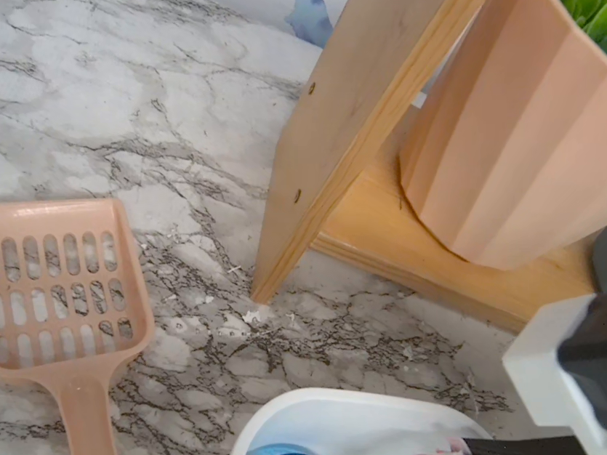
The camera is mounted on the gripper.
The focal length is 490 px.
1. Is the peach slotted plastic scoop at (53, 290) further back in the scene than point (526, 347)?
A) No
B) Yes
B
2. How far does the wooden plant shelf at (370, 93) lie from the point of view of this shot?
A) 0.23 m
B) 0.38 m
A
3. I wonder if point (475, 336) is further away from the camera than point (515, 217).
A) Yes
B) No
A
